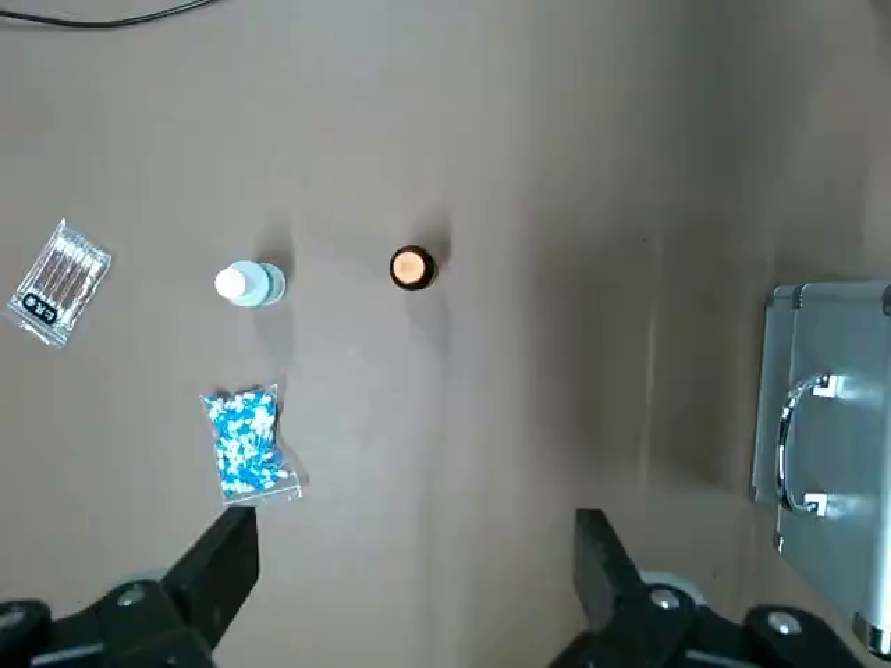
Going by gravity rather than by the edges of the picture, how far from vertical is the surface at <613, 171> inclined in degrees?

90

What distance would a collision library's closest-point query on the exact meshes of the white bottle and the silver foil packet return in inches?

6.9

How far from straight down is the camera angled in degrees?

5

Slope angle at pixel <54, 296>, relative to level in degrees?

0

